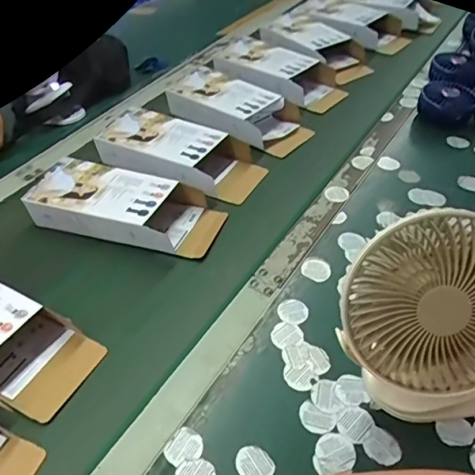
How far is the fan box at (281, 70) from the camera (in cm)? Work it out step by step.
Endpoints: (226, 47), (345, 97)
True size ≈ 23.5 cm
Size in the image = sqrt((345 - 226)^2 + (97 - 47)^2) = 129 px
Focal length ≈ 460 px
Distance from the camera = focal length * true size / size in the image = 460 * 23.5 / 129 = 83.8 cm
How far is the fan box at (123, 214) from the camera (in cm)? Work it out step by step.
Endpoints: (30, 188), (221, 229)
True size ≈ 25.9 cm
Size in the image = sqrt((221 - 30)^2 + (229 - 188)^2) = 195 px
Distance from the camera = focal length * true size / size in the image = 460 * 25.9 / 195 = 61.1 cm
